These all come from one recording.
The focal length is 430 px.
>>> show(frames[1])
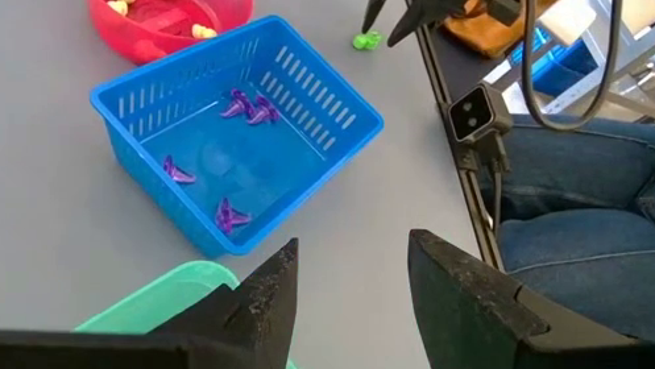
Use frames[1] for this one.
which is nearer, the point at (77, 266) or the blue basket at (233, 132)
Of the point at (77, 266) and the blue basket at (233, 132), the one in front from the camera's view is the point at (77, 266).
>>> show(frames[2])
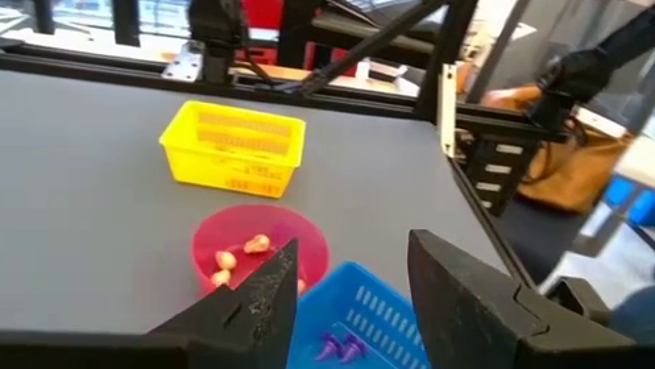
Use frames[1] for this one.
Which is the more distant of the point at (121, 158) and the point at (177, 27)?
Given the point at (121, 158) and the point at (177, 27), the farther one from the lens is the point at (177, 27).
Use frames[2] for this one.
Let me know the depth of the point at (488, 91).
The distance from the camera to the point at (488, 91) comes out to 54.8 inches.
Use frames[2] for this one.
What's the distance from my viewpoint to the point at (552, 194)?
The z-distance from the camera to the point at (552, 194) is 47.0 inches.
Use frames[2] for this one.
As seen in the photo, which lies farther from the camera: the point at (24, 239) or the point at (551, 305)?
Of the point at (24, 239) and the point at (551, 305), the camera is farther from the point at (24, 239).
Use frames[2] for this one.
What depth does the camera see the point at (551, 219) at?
In camera coordinates, the point at (551, 219) has a depth of 46.9 inches.
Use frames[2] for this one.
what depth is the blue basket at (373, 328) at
The camera is separated from the blue basket at (373, 328) by 14.1 inches.
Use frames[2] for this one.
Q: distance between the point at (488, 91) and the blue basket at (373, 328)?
The segment joining the point at (488, 91) and the blue basket at (373, 328) has a length of 47.7 inches.
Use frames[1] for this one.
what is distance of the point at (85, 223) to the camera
The camera sees the point at (85, 223) at a depth of 9.1 inches.
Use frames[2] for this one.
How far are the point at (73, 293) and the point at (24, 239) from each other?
The estimated distance from the point at (24, 239) to the point at (73, 293) is 3.4 inches.
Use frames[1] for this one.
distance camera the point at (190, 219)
Measured from the camera, the point at (190, 219) is 8.7 inches away.
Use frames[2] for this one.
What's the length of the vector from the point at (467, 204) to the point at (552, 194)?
The straight-line distance between the point at (467, 204) and the point at (552, 194) is 29.2 inches.
